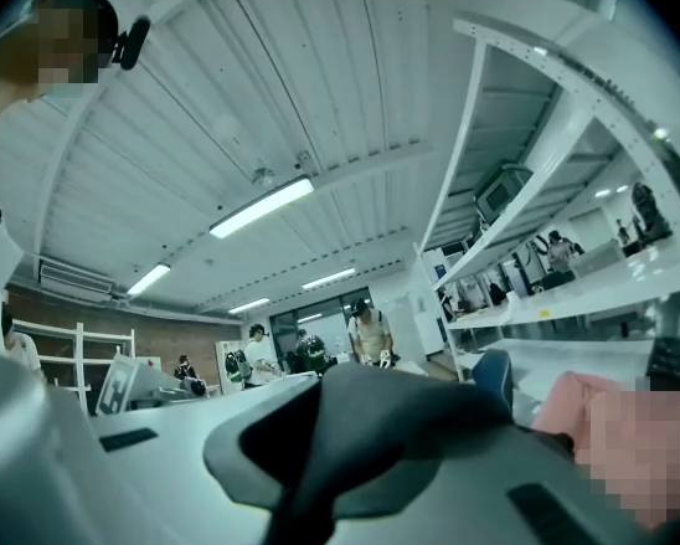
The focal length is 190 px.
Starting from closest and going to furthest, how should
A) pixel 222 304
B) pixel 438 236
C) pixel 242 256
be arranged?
pixel 438 236
pixel 242 256
pixel 222 304

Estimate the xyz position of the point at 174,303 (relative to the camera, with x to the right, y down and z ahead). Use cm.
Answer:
(-408.5, 72.0, 362.9)

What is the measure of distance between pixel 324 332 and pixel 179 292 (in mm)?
3608

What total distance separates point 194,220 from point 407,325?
15.286ft

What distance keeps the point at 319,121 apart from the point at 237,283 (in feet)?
11.86

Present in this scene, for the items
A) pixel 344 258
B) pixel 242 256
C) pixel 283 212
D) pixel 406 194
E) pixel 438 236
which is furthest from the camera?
pixel 344 258

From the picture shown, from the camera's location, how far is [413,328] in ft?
14.14

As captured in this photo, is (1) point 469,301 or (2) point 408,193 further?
(1) point 469,301

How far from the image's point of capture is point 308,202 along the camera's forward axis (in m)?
2.33

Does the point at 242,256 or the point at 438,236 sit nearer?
the point at 438,236

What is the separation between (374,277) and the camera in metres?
4.86

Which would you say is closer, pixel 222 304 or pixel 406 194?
pixel 406 194

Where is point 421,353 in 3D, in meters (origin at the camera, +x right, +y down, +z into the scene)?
(1.960, 1.905, 4.066)

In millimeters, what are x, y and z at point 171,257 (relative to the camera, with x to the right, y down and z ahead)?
(-2532, -261, 2234)

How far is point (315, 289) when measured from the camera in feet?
16.05

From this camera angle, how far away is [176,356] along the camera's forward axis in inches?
127.26

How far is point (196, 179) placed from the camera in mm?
1466

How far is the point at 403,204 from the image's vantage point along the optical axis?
2868 mm

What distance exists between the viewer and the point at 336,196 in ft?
7.75

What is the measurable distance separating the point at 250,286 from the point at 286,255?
1.47 m

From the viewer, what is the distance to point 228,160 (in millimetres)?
1446

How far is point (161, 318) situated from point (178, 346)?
2.567 ft

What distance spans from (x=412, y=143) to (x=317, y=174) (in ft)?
3.72
